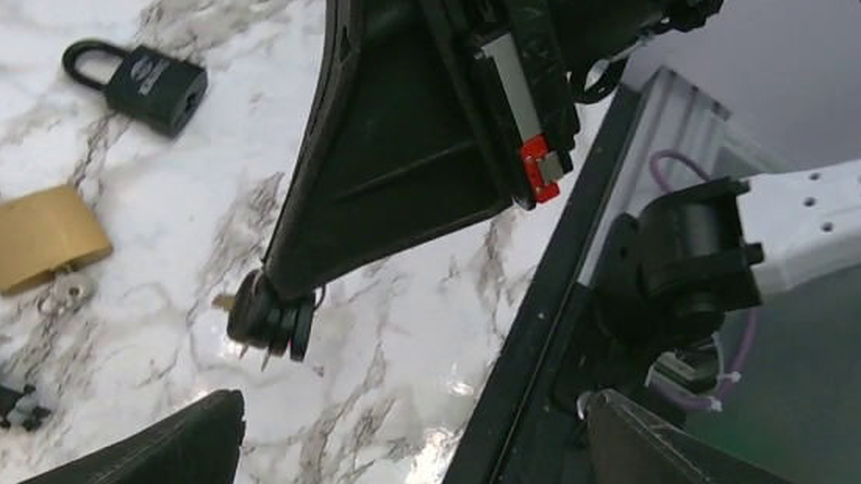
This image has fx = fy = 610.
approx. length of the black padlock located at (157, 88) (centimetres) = 9.4
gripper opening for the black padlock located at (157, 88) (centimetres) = 5.1
